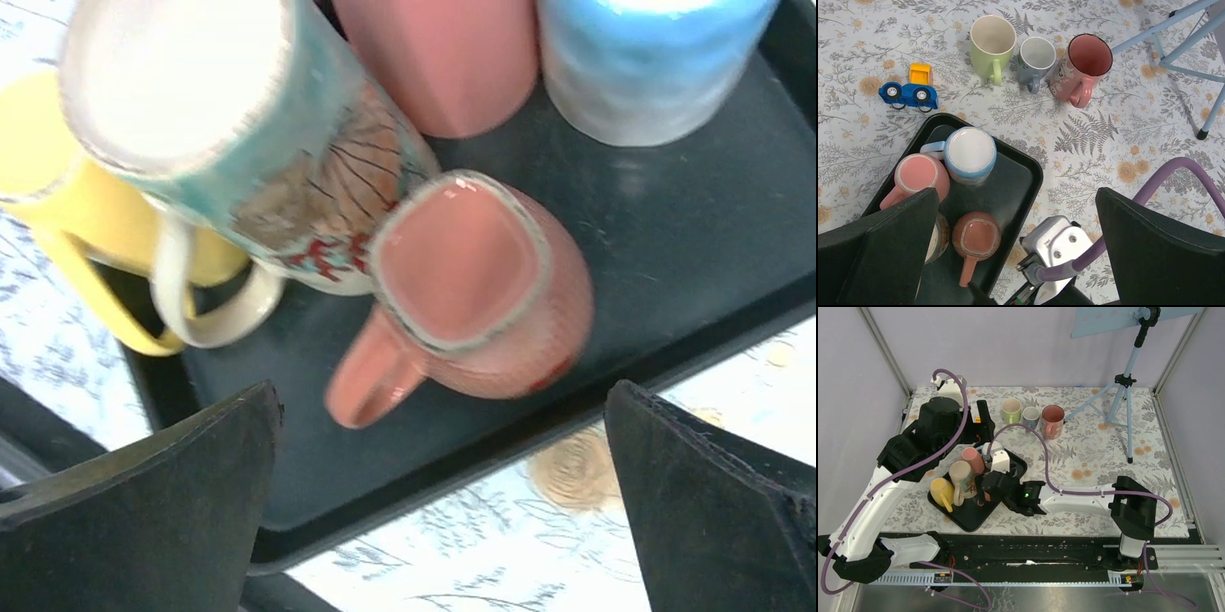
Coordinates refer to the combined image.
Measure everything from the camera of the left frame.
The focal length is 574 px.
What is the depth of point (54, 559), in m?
0.07
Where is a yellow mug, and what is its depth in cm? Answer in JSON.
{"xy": [50, 185], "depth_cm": 20.0}
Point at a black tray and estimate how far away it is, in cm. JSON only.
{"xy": [738, 198], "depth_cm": 24.8}
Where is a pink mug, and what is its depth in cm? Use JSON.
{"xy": [441, 47], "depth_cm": 21.0}
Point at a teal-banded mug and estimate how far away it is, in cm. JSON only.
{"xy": [236, 120], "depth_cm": 14.5}
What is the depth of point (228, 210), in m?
0.17
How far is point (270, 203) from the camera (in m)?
0.17
